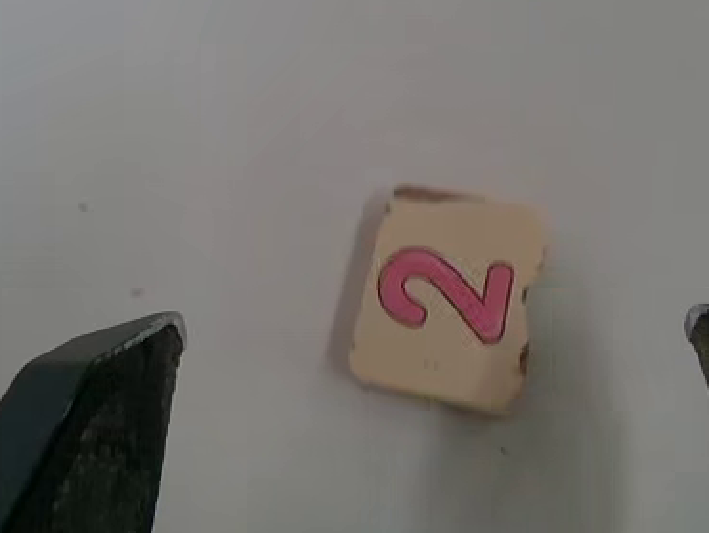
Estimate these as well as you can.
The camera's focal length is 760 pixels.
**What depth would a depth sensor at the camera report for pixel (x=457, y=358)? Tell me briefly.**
Pixel (x=457, y=358) appears at a camera distance of 11.9 centimetres.

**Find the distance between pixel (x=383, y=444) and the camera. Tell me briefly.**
Pixel (x=383, y=444) lies at roughly 11.5 centimetres from the camera.

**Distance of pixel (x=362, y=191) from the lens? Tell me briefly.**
In camera coordinates, pixel (x=362, y=191) has a depth of 13.2 centimetres.

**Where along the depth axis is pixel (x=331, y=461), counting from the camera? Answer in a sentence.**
The distance between the camera and pixel (x=331, y=461) comes out to 11.4 centimetres.

